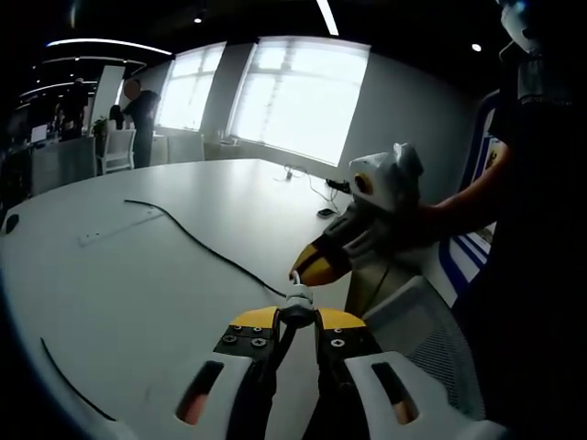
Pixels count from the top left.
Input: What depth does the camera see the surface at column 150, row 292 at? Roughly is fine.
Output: 26 centimeters
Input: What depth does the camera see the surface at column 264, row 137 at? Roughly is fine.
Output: 255 centimeters
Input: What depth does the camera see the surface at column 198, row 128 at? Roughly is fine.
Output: 289 centimeters
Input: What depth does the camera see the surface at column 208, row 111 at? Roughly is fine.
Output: 269 centimeters
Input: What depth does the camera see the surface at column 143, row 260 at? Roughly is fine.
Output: 32 centimeters
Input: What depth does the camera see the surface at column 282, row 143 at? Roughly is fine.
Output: 248 centimeters
